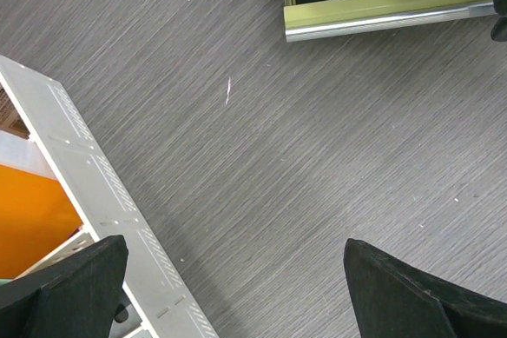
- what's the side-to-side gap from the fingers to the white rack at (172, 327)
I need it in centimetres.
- About 4.8 cm left.
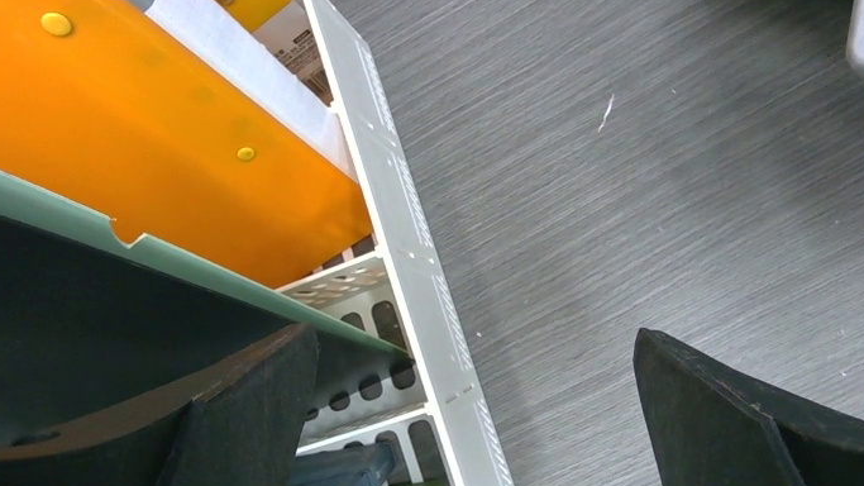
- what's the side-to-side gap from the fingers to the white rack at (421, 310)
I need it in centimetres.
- About 2.9 cm left.
